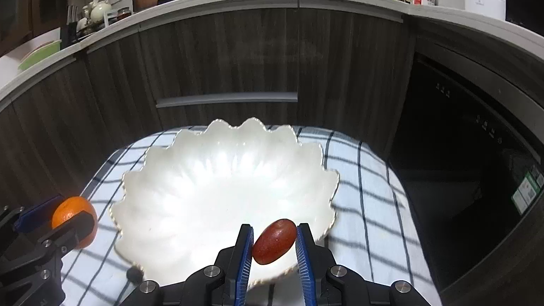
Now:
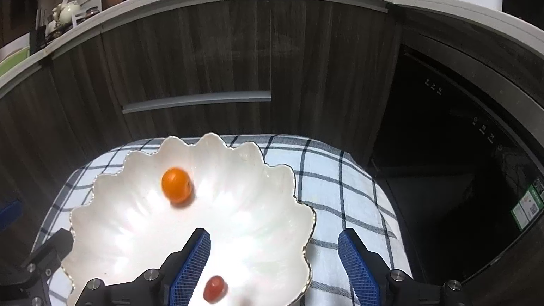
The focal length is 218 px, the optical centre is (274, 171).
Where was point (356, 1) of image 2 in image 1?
[375, 12]
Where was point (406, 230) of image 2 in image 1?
[418, 223]
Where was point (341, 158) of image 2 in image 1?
[359, 146]
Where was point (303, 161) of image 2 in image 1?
[327, 147]
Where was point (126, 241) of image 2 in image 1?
[172, 204]
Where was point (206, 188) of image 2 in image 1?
[247, 162]
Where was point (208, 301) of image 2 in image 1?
hidden
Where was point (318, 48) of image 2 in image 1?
[341, 55]
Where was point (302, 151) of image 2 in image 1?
[327, 140]
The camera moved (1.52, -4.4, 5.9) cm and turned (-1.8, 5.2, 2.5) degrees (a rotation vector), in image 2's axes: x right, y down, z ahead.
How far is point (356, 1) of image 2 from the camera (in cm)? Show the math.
In image 1: (375, 12)
Lens distortion: too large to triangulate
Depth ≈ 45.3 cm
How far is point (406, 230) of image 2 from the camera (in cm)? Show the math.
In image 1: (418, 223)
Lens distortion: too large to triangulate
Depth ≈ 56.2 cm
